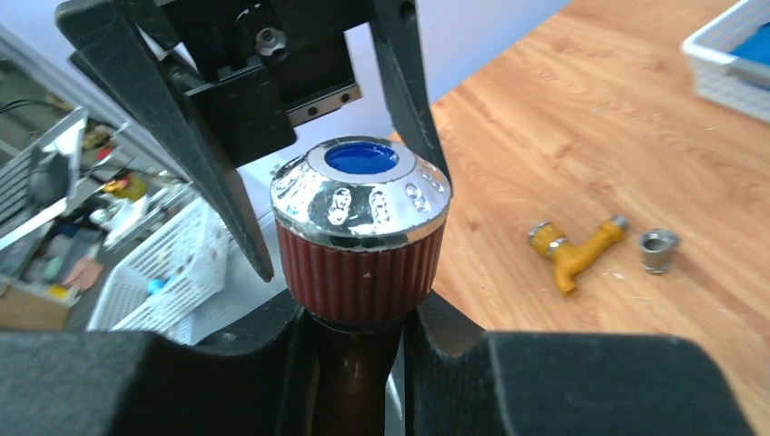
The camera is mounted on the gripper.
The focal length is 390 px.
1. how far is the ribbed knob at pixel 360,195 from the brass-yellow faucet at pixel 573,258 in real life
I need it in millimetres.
425 millimetres
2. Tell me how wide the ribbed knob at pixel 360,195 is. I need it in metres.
0.03 metres
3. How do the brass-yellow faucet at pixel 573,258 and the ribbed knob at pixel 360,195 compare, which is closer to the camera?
the ribbed knob
